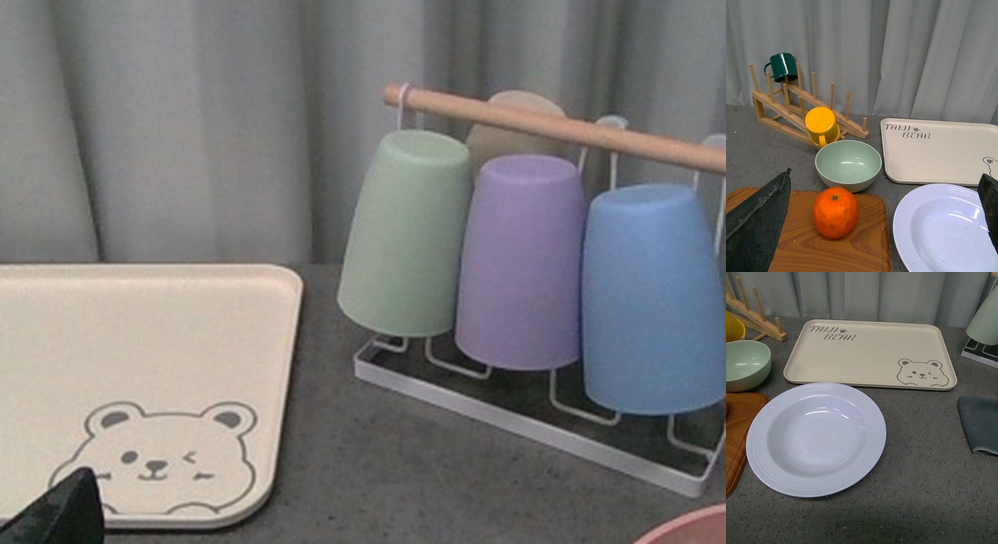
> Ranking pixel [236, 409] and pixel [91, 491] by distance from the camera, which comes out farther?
pixel [236, 409]
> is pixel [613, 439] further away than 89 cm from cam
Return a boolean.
false
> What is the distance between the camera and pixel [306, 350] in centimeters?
63.0
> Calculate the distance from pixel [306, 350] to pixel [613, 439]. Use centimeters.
21.9
